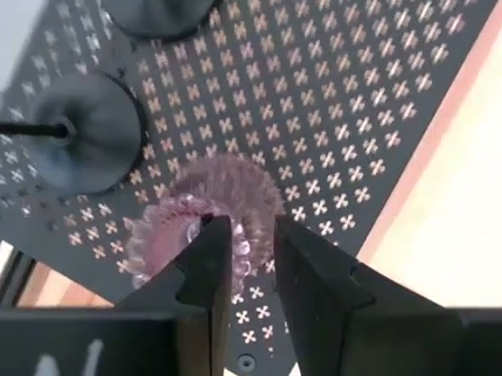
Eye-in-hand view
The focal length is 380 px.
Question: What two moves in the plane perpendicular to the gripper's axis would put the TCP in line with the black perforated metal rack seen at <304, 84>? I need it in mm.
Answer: Right 33 millimetres; up 30 millimetres.

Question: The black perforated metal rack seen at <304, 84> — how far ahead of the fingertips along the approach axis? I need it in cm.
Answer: 10.4 centimetres.

